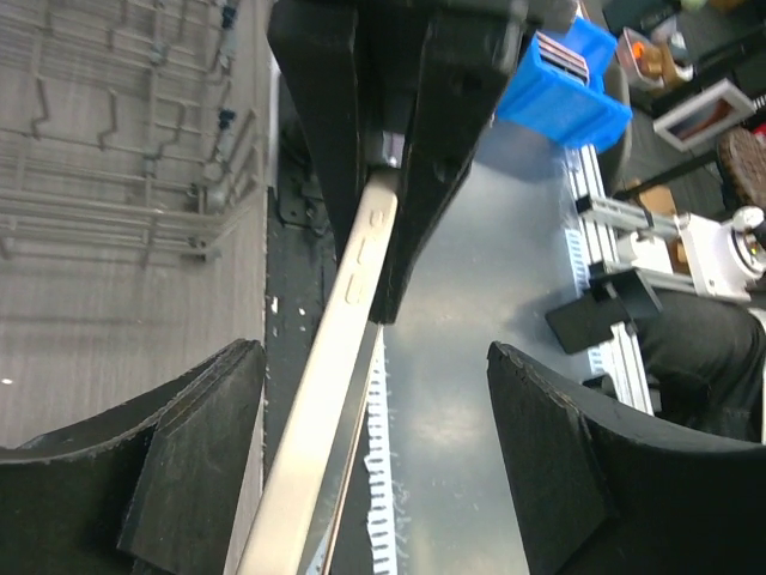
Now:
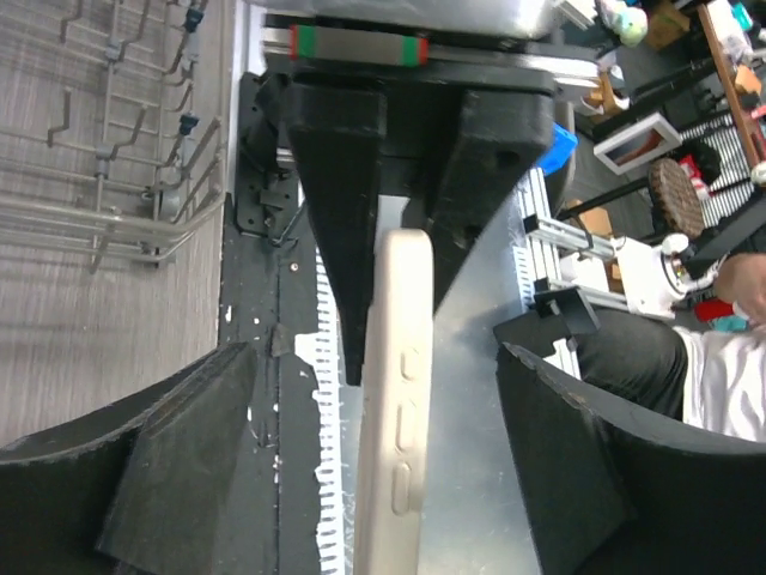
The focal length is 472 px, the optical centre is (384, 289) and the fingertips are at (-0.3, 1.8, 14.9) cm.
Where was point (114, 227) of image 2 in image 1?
[159, 220]
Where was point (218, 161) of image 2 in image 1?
[254, 151]
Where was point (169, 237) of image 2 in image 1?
[212, 229]
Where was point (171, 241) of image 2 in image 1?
[215, 233]
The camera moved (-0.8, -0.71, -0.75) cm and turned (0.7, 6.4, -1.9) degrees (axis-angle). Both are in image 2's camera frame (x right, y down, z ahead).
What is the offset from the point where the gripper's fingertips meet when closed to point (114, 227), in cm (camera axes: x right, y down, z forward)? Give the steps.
Match in image 1: (159, 220)
Lens distortion: small, but there's too little parallax to triangulate reliably
Estimated depth ~ 28.5 cm
Right of the camera ~ -16.5 cm
Down from the camera ~ -3.8 cm
From the fingertips = (right, down, depth) - fingertips = (-16.5, -3.8, 28.5) - (-0.3, 1.8, 14.9) = (-16.2, -5.6, 13.6) cm
Between the fingers? no
